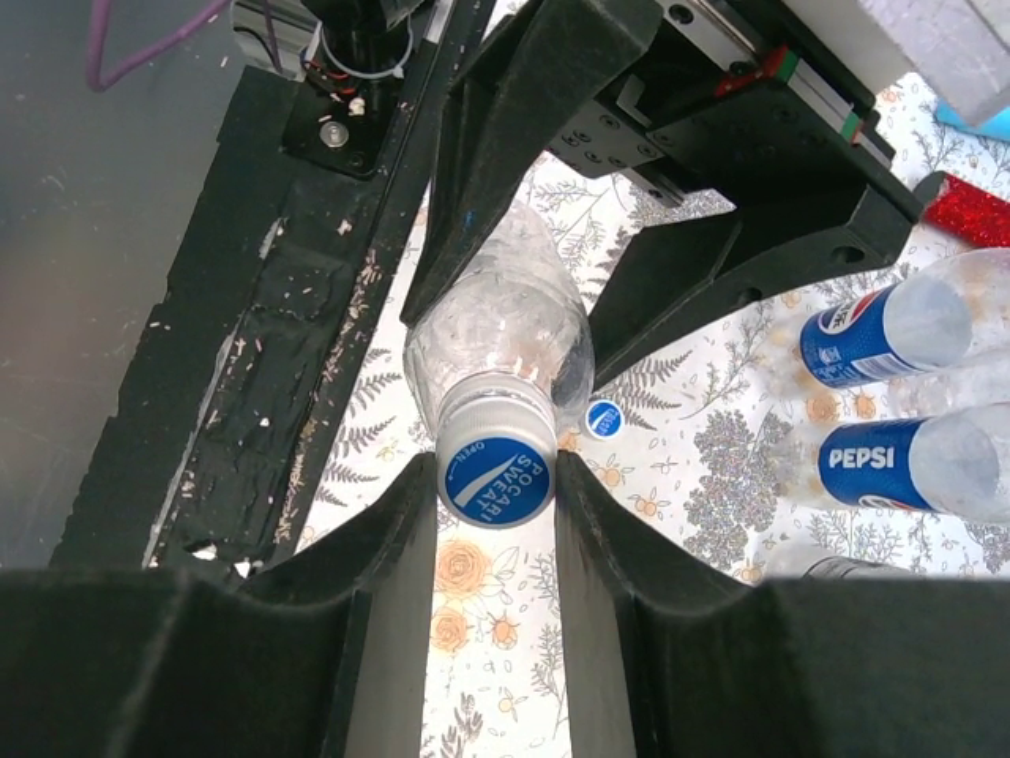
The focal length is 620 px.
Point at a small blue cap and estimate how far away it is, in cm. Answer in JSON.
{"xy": [605, 419], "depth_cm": 44.2}
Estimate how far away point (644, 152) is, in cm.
18.8
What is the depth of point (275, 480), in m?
0.420
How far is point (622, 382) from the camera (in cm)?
46.4
